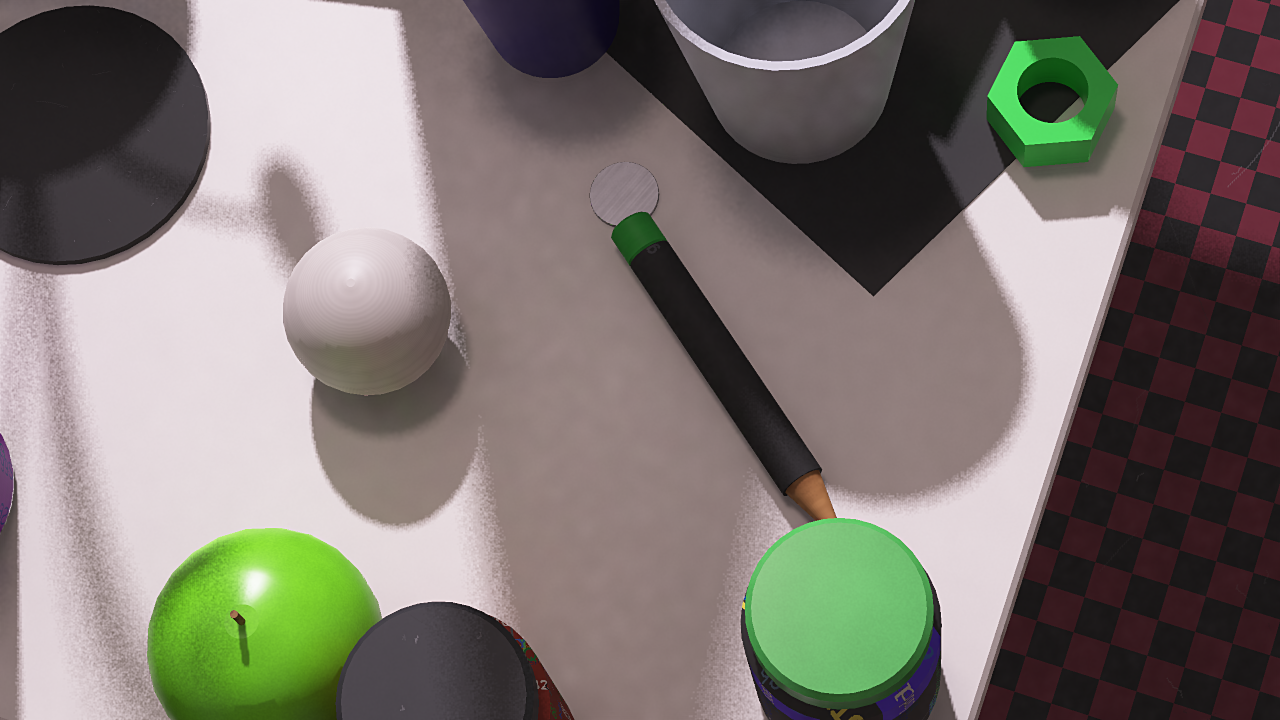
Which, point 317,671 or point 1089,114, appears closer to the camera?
point 317,671

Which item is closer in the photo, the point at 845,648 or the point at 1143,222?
the point at 845,648

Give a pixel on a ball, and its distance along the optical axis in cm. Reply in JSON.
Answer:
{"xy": [366, 311], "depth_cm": 92.1}

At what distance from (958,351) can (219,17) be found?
29.6 centimetres

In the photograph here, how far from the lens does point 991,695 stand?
154.7 centimetres

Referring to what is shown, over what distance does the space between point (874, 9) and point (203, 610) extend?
12.18 inches

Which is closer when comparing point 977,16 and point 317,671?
point 317,671

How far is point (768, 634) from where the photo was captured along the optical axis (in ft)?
2.729

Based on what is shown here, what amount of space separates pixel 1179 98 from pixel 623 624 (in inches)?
32.14

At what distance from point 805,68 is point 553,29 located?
0.114m

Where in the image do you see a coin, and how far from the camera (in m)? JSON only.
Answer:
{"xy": [623, 192], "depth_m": 0.982}

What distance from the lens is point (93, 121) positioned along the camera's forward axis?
1009 mm

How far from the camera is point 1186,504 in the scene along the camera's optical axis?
157.0cm

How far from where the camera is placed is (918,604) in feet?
2.724

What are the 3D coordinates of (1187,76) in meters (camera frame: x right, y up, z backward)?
(0.322, 0.167, -1.650)

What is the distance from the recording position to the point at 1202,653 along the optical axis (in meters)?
1.543

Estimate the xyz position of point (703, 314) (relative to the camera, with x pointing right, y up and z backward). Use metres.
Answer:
(0.022, 0.015, -0.951)

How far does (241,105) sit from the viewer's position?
1010 millimetres

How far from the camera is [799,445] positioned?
93.5cm
